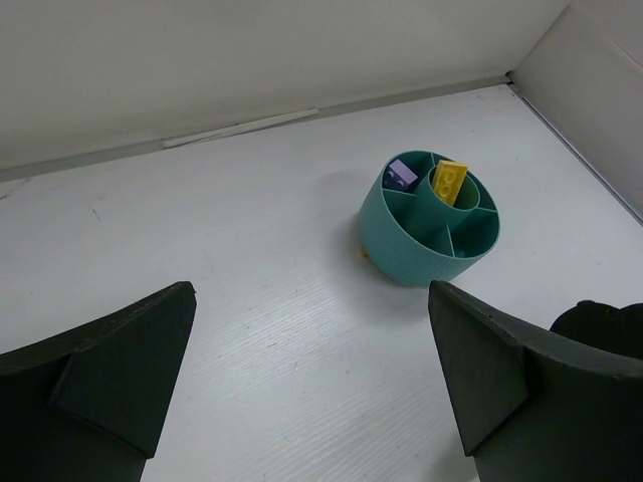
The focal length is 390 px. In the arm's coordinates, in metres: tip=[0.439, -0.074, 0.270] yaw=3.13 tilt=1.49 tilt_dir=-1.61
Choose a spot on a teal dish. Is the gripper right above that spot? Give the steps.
Teal dish: pixel (447, 236)
Where the gripper would land: (238, 417)
Offset right in the image: about 0.187 m
Offset up in the image: about 0.167 m
Image right, in the arm's axes = (cos(yaw), sin(yaw)) = (cos(3.13), sin(3.13)) = (-1.000, 0.012)
Image up, in the arm's axes = (-sin(yaw), cos(yaw)) = (-0.012, -1.000)
Move = offset right * image right + offset up * image up = 0.187 * (-1.000, 0.012) + 0.167 * (-0.012, -1.000) = (-0.189, -0.165) m
Target = tip + move = (0.439, -0.074) + (-0.189, -0.165) = (0.250, -0.239) m
Distance to move = sqrt((-0.189)^2 + (-0.165)^2) = 0.251 m
Lined up (within 0.02 m)? 0.251 >= 0.02, so no
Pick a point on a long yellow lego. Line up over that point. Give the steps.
Long yellow lego: pixel (449, 175)
Where the gripper would land: (238, 417)
Offset right in the image: about 0.186 m
Offset up in the image: about 0.229 m
Image right, in the arm's axes = (cos(yaw), sin(yaw)) = (cos(3.13), sin(3.13)) = (-1.000, 0.012)
Image up, in the arm's axes = (-sin(yaw), cos(yaw)) = (-0.012, -1.000)
Move = offset right * image right + offset up * image up = 0.186 * (-1.000, 0.012) + 0.229 * (-0.012, -1.000) = (-0.189, -0.227) m
Target = tip + move = (0.439, -0.074) + (-0.189, -0.227) = (0.250, -0.301) m
Distance to move = sqrt((-0.189)^2 + (-0.227)^2) = 0.295 m
Lined up before the move (within 0.02 m)? 0.295 >= 0.02, so no
